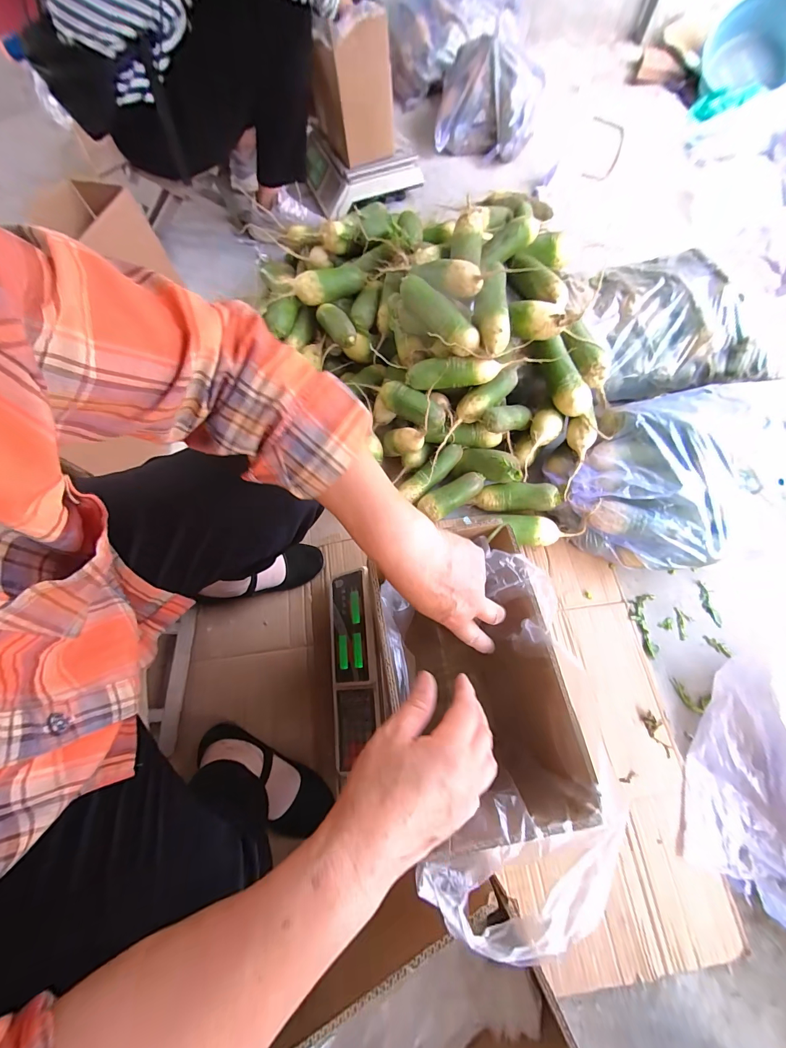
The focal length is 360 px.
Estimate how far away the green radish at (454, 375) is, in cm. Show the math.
Opposite edges: (405, 377), (501, 369)
Actual size: about 18.3 cm
Apparent size = sqrt((501 - 405)^2 + (377 - 369)^2) = 96 px
Distance = focal length * actual size / apparent size = 360 * 18.3 / 96 = 68.6 cm
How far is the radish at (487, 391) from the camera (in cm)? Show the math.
Opposite edges: (456, 419), (517, 372)
Actual size: about 15.1 cm
Apparent size = sqrt((517 - 456)^2 + (419 - 372)^2) = 77 px
Distance = focal length * actual size / apparent size = 360 * 15.1 / 77 = 70.6 cm
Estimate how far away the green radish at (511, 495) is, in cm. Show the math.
Opposite edges: (473, 500), (561, 499)
Actual size: about 17.6 cm
Apparent size = sqrt((561 - 473)^2 + (500 - 499)^2) = 88 px
Distance = focal length * actual size / apparent size = 360 * 17.6 / 88 = 72.0 cm
